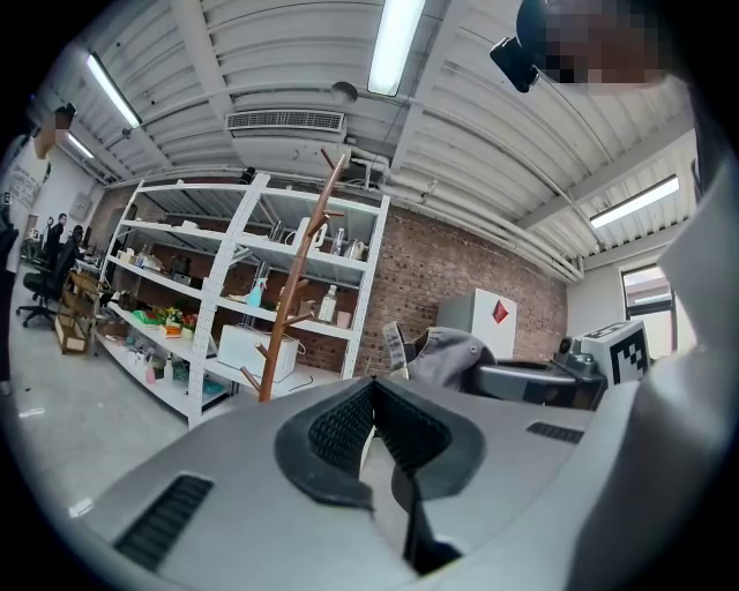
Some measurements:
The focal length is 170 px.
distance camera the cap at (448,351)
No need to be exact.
16 cm

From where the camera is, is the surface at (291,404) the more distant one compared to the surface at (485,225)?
no

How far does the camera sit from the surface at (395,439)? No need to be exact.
8 cm

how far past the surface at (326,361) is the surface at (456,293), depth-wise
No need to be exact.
31 cm

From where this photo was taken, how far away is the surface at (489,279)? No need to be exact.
195 cm

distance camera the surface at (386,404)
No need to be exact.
9 cm

